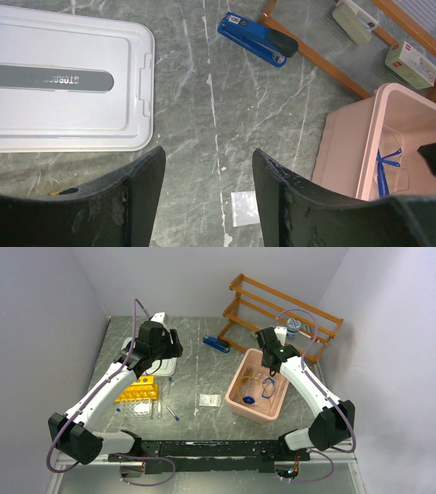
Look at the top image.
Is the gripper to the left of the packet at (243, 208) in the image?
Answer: Yes
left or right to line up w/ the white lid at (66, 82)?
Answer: left
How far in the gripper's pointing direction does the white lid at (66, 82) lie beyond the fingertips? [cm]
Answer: 17.7
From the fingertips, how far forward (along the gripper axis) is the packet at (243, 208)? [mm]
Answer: 58
